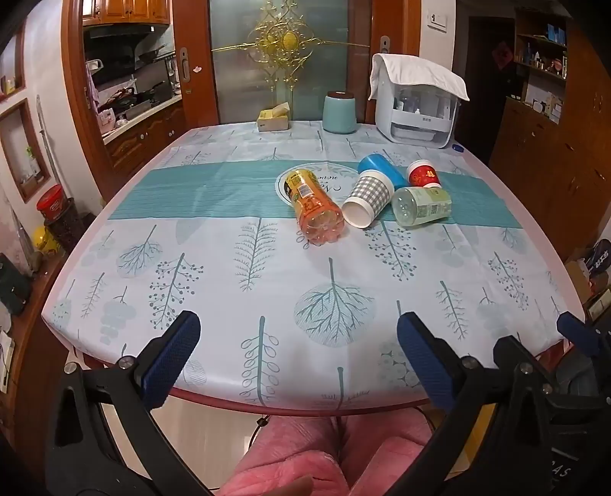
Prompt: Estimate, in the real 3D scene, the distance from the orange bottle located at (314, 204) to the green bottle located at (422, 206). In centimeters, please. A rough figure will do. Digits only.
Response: 19

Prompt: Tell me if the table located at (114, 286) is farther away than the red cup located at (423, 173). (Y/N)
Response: N

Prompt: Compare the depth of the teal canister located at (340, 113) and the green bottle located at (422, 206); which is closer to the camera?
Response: green bottle

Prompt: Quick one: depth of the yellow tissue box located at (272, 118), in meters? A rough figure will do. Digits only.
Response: 0.76

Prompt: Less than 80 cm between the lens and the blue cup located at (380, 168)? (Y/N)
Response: Y

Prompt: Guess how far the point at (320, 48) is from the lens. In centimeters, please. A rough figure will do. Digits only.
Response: 71

